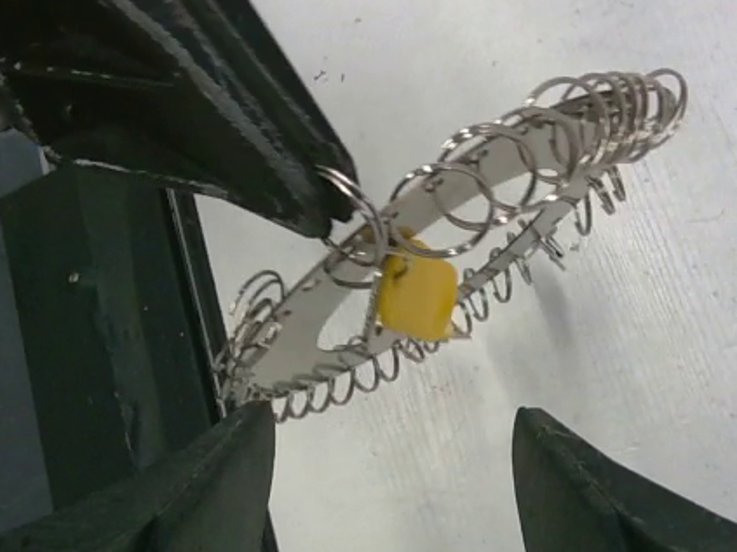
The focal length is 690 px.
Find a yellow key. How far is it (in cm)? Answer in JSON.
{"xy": [419, 286], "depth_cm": 14.4}
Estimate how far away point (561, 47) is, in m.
0.396
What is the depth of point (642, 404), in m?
0.360
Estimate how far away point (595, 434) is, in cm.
36.5
